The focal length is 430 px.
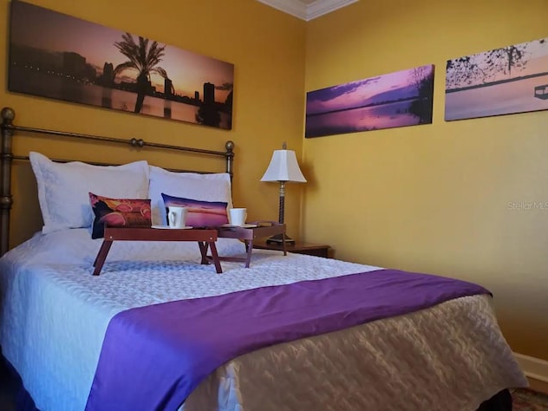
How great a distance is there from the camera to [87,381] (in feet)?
3.86

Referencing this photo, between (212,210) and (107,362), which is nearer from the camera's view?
(107,362)

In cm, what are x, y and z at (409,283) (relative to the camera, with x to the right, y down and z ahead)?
(54, 31, 171)

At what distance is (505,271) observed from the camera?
8.11 feet

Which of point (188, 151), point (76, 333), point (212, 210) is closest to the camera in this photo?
point (76, 333)

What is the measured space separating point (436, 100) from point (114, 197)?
6.82 ft

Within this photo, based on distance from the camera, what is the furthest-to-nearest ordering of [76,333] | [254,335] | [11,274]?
1. [11,274]
2. [76,333]
3. [254,335]

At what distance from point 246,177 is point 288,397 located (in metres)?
2.43

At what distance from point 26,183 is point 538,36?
9.48ft

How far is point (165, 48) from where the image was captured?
276cm

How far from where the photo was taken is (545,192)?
2.33 metres

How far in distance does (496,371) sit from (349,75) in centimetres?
238

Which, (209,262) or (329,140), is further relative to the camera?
(329,140)

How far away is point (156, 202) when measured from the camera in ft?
7.84

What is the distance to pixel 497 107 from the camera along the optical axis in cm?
251

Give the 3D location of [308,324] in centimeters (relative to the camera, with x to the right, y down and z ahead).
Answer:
(9, 31, 111)

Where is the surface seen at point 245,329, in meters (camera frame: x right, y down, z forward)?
(-0.07, 0.30, 1.04)

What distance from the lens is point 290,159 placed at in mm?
3228

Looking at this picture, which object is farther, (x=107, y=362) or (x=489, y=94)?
(x=489, y=94)

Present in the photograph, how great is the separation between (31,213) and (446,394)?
2.14 metres

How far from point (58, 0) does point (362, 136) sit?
6.99 ft

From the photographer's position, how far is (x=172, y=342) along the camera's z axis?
0.96 metres

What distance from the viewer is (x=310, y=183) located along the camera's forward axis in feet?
11.9
